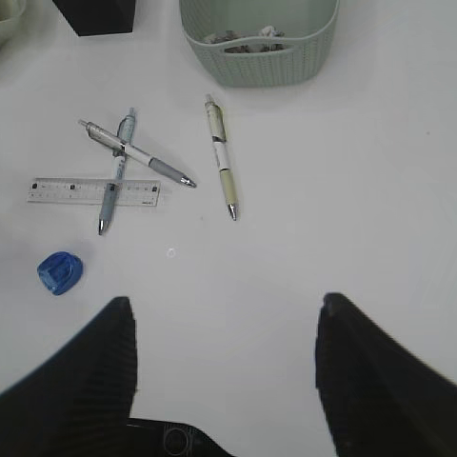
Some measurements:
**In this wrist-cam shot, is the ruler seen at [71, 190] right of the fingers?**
Nope

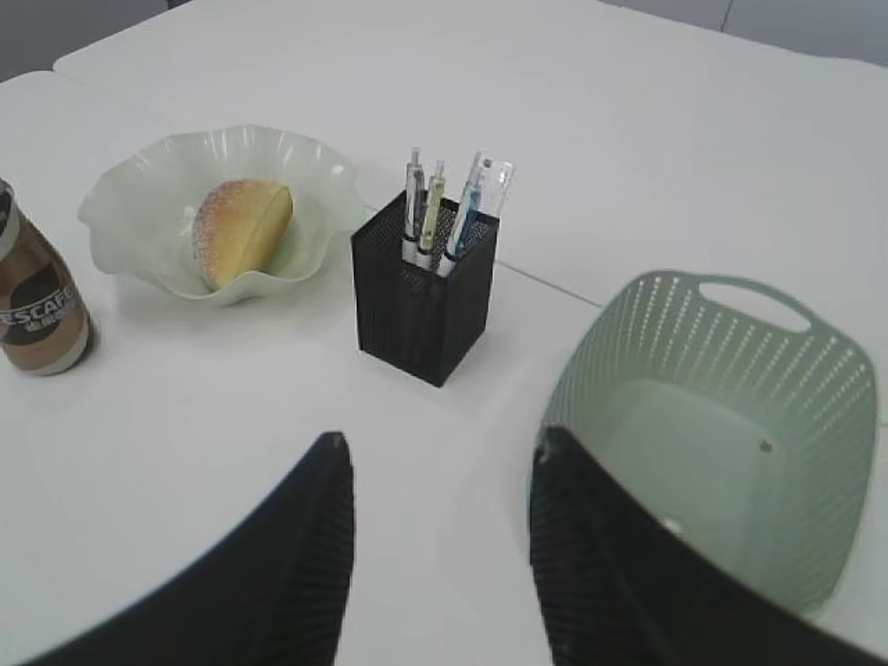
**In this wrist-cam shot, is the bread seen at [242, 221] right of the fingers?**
Nope

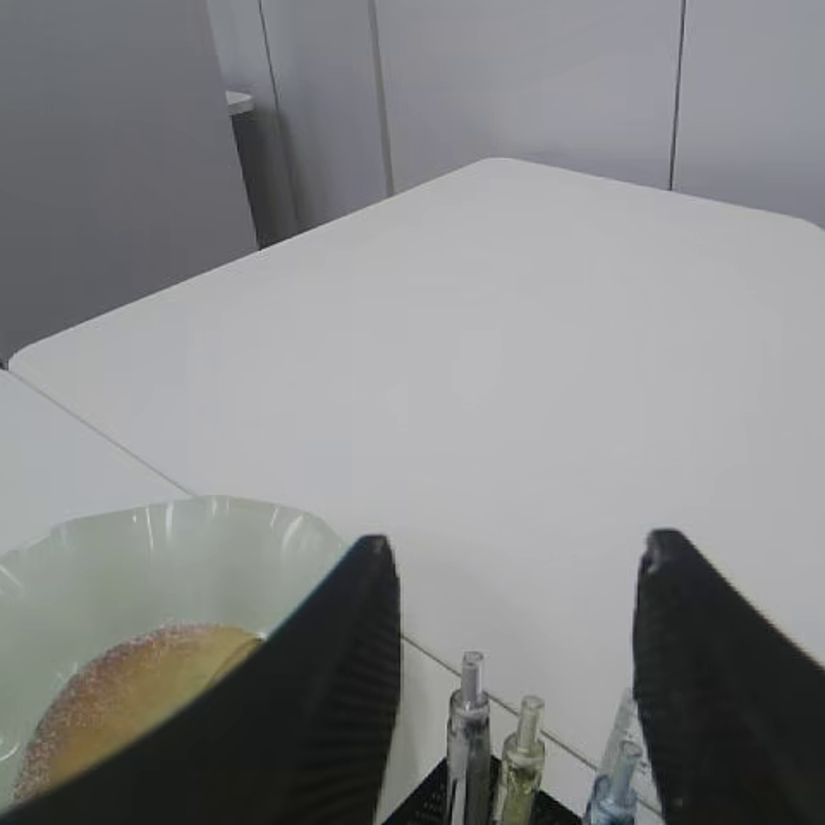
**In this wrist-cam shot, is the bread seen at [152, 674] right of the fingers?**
Nope

